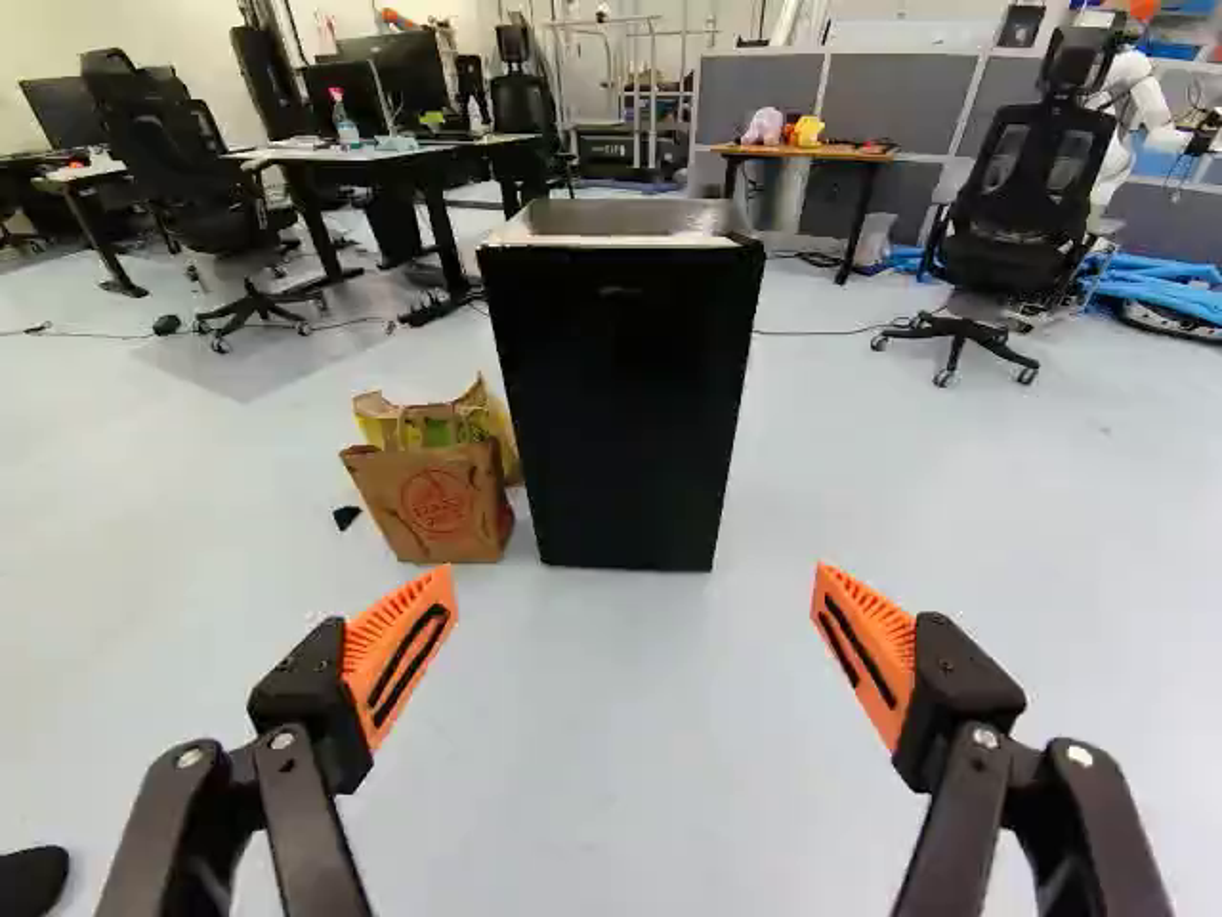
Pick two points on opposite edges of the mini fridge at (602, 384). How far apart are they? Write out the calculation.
Real size: about 43.9 cm
Endpoints: (506, 384), (741, 384)
Apparent size = 741 - 506 = 235 px
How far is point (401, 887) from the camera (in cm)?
71.4
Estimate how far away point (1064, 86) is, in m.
1.33
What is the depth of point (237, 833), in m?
0.10
